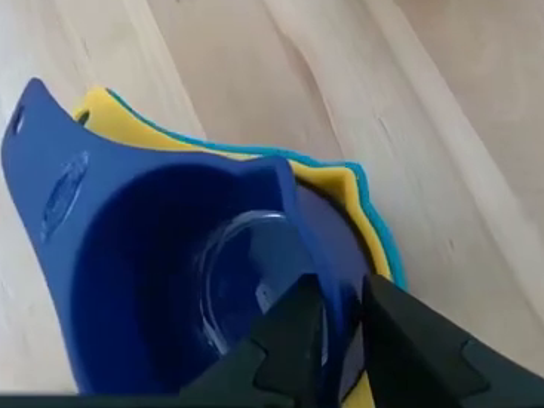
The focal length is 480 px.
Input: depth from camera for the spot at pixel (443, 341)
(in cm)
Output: Roughly 6.5 centimeters
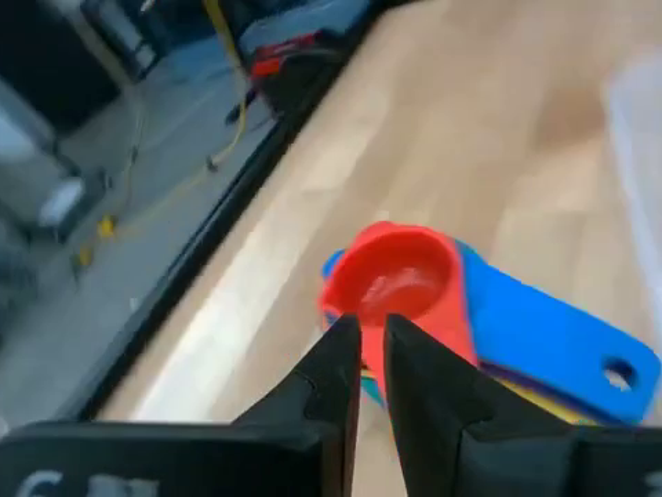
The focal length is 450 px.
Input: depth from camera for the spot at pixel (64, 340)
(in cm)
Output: Roughly 213.3 centimeters
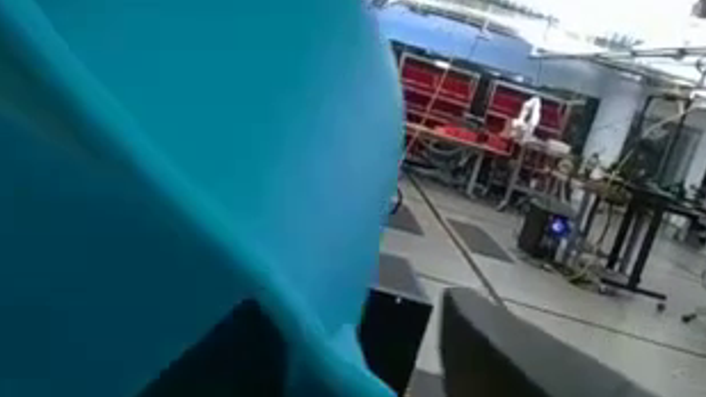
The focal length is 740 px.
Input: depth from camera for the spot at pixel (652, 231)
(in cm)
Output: Roughly 515.0 centimeters
